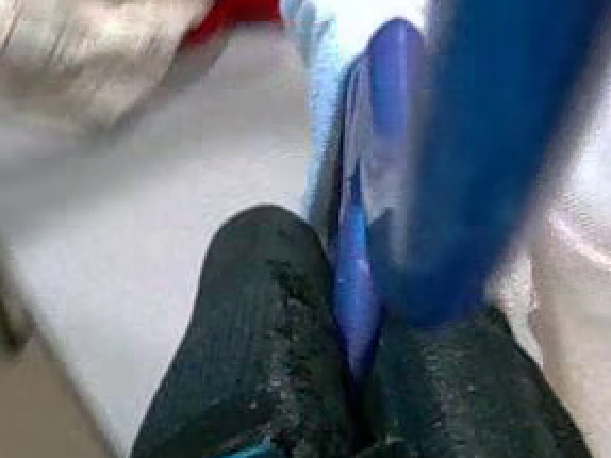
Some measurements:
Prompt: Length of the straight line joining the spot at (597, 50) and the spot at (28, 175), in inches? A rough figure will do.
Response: 18 in

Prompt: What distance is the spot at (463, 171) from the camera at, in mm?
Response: 68 mm

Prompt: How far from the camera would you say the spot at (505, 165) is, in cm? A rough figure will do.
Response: 7 cm

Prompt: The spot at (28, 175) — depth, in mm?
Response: 493 mm

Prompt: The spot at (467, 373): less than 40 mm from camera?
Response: No

